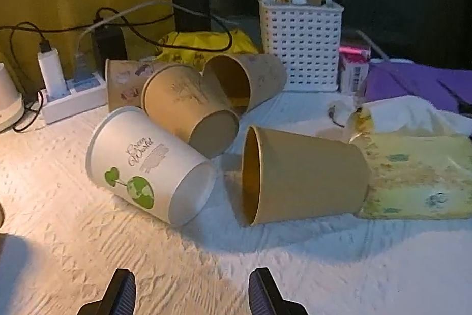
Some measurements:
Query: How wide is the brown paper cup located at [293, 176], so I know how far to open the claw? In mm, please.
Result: Maybe 54 millimetres.
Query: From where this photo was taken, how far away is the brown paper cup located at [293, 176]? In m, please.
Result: That's 0.185 metres.
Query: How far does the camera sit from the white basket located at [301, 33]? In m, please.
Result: About 0.324 metres.
